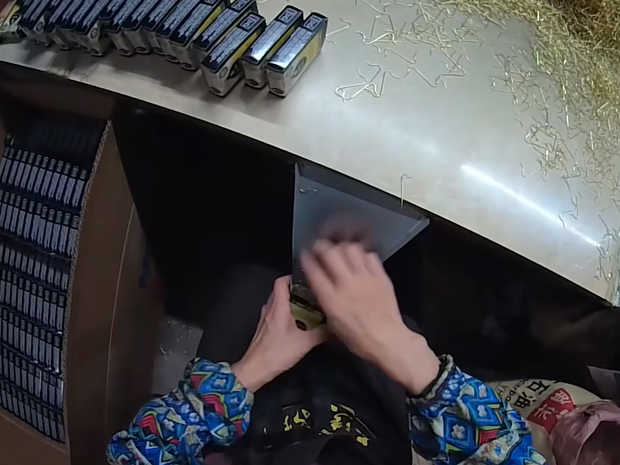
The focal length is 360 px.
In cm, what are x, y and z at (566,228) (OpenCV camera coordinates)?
(31.4, -1.2, 36.1)

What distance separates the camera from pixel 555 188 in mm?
363

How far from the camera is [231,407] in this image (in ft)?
1.102

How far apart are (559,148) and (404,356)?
12.89 inches

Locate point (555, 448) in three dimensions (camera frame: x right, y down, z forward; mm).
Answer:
(457, 418, 474)

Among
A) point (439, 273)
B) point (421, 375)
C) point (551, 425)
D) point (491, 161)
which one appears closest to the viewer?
point (421, 375)

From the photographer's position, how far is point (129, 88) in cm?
33.1

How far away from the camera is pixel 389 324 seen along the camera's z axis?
1.128 ft

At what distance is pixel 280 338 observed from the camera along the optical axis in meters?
0.388

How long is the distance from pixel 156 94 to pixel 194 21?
87 mm

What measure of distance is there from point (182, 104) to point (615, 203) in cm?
56.9

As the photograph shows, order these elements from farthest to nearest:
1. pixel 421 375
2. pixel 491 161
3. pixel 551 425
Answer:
pixel 551 425
pixel 491 161
pixel 421 375

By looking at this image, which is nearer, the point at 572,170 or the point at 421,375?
the point at 421,375

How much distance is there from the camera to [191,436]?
0.320 m

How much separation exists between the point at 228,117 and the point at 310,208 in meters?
0.129

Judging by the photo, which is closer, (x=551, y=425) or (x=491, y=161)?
(x=491, y=161)

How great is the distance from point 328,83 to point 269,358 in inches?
11.78

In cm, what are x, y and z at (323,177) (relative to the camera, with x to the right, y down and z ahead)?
(1.2, -5.5, 35.7)

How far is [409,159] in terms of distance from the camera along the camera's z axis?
0.350 metres

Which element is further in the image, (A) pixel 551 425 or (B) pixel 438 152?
(A) pixel 551 425

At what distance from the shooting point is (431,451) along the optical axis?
33.1 centimetres

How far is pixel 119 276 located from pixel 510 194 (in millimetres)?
554

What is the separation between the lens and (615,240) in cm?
36.5
